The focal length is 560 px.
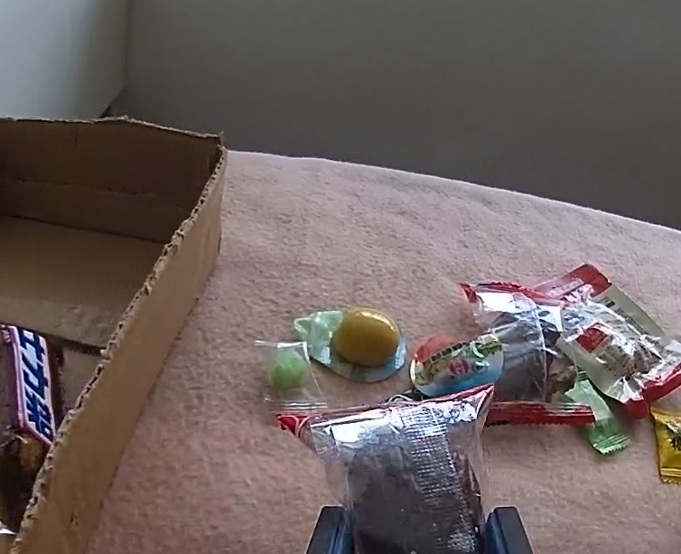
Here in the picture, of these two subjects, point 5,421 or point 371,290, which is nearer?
point 5,421

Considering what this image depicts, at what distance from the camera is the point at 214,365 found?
232 millimetres

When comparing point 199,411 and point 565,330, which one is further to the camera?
point 565,330

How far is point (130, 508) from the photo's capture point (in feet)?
0.576

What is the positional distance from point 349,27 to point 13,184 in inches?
22.06

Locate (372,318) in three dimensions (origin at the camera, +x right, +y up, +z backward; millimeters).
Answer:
(14, -18, -245)

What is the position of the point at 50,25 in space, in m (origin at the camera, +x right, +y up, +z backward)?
(-0.303, 0.269, -0.477)

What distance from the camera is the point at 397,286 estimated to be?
0.291m

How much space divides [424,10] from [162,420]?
0.679 meters

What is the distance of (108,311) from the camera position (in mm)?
243

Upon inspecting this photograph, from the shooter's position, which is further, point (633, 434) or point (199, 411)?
point (633, 434)

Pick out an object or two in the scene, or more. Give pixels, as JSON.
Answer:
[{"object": "clear dark-snack packet", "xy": [417, 502]}]

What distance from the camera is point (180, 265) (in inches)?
8.00

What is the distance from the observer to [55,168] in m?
0.273

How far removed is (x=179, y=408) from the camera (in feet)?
0.698

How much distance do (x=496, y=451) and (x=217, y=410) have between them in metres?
0.117

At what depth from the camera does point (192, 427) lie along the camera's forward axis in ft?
0.678

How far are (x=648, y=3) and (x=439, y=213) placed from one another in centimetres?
62.5
